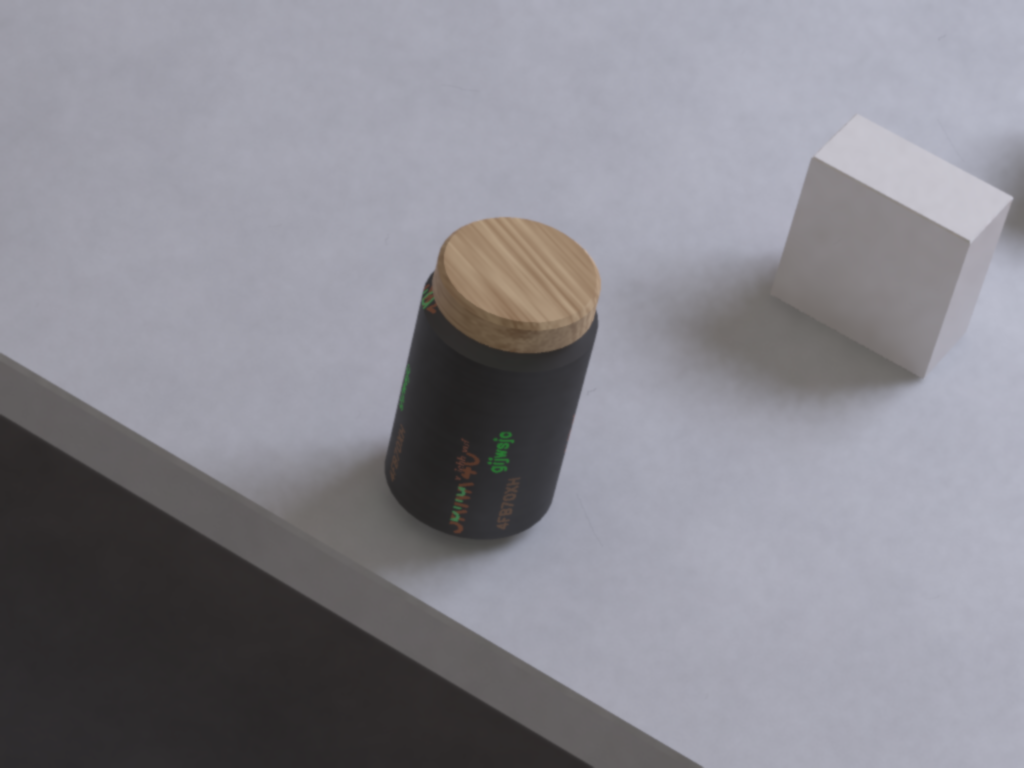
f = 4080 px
Prompt: Depth to the box located at <890, 245>, please. (in meters)
Response: 1.6 m

Prompt: What's the depth of the jar located at <493, 378> in this frame? (in meters)
Response: 1.4 m

Prompt: At what distance from the camera does the spot at <291, 64> appear? (in meters)
Response: 1.7 m

Prompt: 0.9 m — is the spot at <444, 377> closer than that to the camera? Yes or no?
Response: No

Prompt: Say whether the spot at <504, 507> is located less than 4 m from the camera that shot this. Yes or no?
Response: Yes

Prompt: What's the length of the vector from the jar located at <493, 378> to the spot at <291, 64>? (in meters)
Response: 0.3 m

